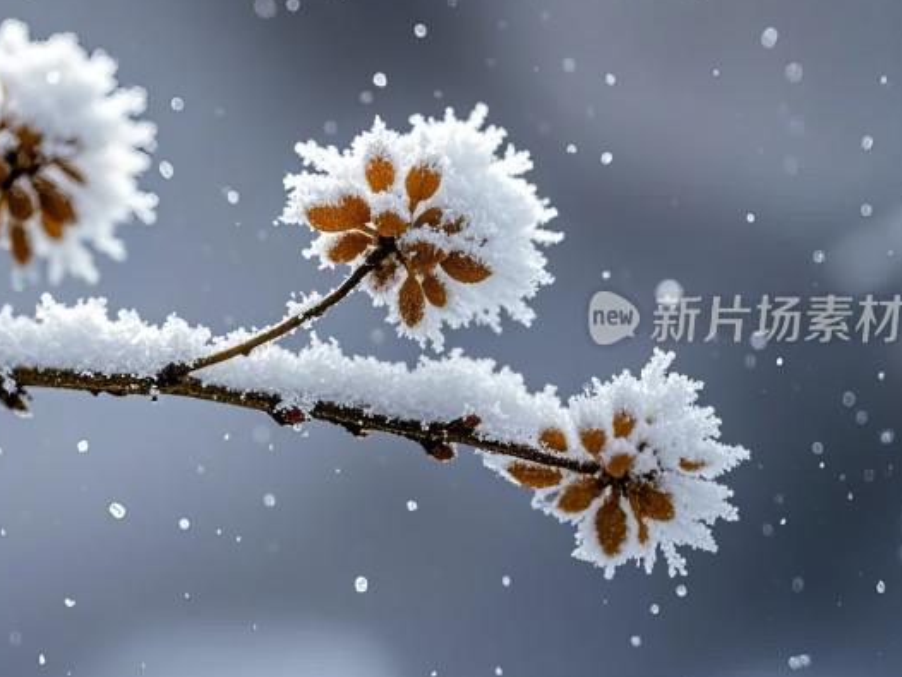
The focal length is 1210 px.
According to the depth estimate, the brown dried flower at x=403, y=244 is 145mm from the camera.
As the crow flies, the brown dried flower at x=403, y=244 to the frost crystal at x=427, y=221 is 4mm.
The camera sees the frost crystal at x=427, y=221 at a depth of 145mm.
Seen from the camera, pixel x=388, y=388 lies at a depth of 149mm.
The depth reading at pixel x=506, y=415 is 151mm.
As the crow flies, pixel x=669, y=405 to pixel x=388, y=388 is 36mm.
